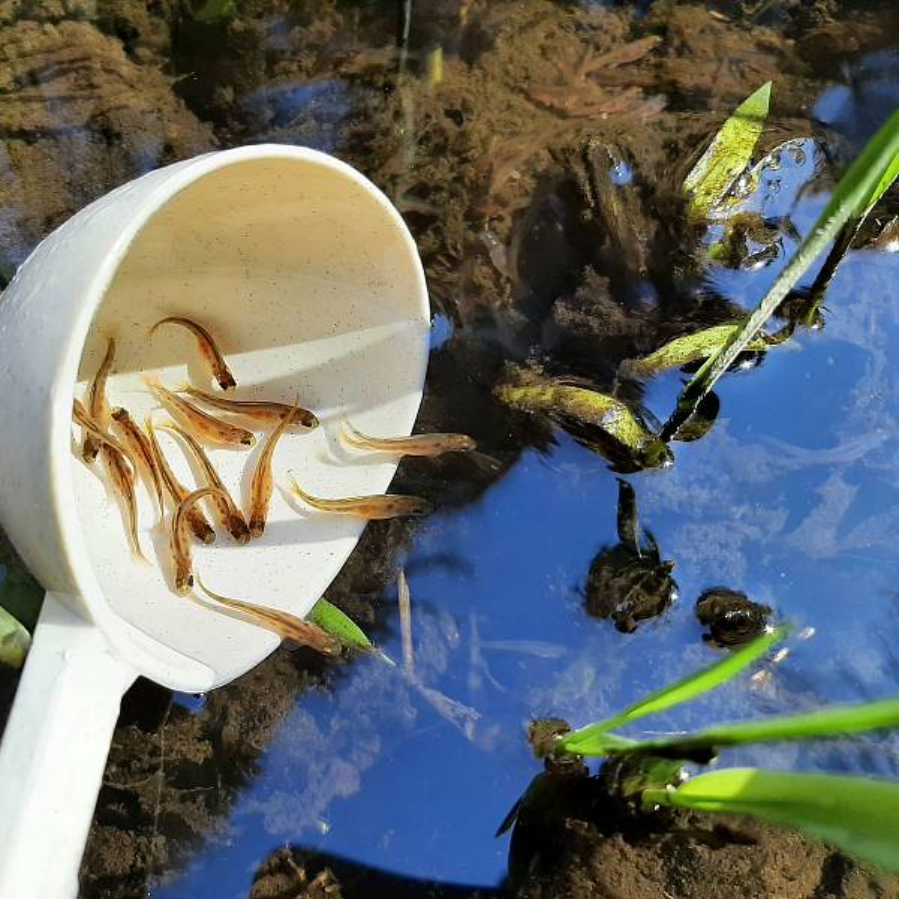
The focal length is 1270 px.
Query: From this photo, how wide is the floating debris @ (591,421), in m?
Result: 0.015 metres
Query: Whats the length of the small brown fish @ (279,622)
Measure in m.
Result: 0.039 metres
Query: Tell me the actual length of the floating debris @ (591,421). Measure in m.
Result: 0.050 metres
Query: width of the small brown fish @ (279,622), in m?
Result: 0.006 metres
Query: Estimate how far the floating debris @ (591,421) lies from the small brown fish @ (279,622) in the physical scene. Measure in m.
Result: 0.103 metres
